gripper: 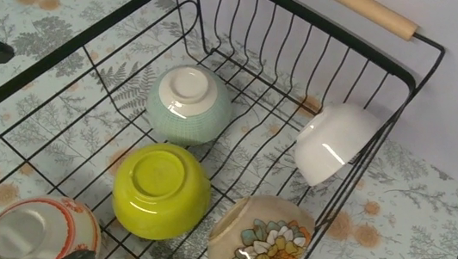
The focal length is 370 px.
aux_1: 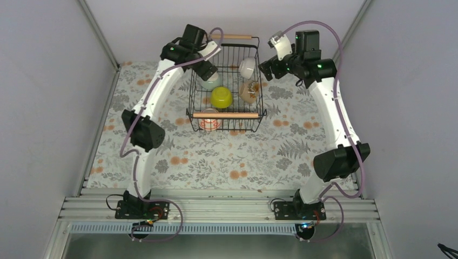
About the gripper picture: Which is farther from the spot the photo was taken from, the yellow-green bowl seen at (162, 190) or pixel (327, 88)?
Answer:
pixel (327, 88)
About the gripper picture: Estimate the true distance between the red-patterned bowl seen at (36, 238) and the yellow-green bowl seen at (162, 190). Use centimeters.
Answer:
12.1
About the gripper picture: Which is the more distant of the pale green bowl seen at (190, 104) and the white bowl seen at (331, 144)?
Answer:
pale green bowl
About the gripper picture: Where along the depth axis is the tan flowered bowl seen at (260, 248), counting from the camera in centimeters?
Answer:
31.4
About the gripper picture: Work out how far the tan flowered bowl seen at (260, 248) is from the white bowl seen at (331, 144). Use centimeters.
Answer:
13.4
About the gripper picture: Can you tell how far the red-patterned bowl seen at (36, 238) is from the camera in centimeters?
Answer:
36.6
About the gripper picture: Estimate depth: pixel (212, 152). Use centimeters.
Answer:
50.4
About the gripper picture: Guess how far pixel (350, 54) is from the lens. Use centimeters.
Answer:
45.6
